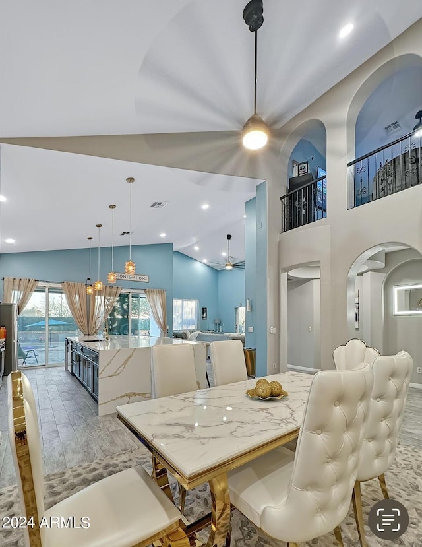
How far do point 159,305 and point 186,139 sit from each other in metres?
6.07

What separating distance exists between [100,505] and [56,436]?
2.41 meters

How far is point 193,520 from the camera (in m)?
1.86

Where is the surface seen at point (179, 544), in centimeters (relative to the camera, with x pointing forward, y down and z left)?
(125, 114, 13)

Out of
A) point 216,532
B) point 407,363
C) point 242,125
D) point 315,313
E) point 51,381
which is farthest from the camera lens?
point 315,313

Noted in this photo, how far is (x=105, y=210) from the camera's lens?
18.2 feet

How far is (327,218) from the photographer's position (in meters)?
4.39

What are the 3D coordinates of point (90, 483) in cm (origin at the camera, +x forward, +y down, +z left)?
(229, 162, 93)

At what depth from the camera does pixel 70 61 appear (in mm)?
2344

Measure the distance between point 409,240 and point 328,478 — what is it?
305 cm

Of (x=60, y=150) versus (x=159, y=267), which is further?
(x=159, y=267)

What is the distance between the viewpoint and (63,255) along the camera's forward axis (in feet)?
26.6

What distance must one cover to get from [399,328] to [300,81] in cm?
495

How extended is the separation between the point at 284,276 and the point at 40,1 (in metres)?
4.48

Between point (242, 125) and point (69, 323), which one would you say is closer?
point (242, 125)

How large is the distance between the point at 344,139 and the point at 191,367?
380 cm

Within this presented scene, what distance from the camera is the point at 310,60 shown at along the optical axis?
3695 mm

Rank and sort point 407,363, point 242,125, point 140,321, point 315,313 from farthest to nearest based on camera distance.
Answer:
1. point 140,321
2. point 315,313
3. point 242,125
4. point 407,363

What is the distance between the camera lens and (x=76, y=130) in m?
3.48

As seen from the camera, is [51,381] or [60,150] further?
[51,381]

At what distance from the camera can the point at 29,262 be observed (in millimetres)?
7520

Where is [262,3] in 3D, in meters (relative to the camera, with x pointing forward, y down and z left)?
(2.71, -2.46, -0.47)

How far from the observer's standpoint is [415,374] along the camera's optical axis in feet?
18.3
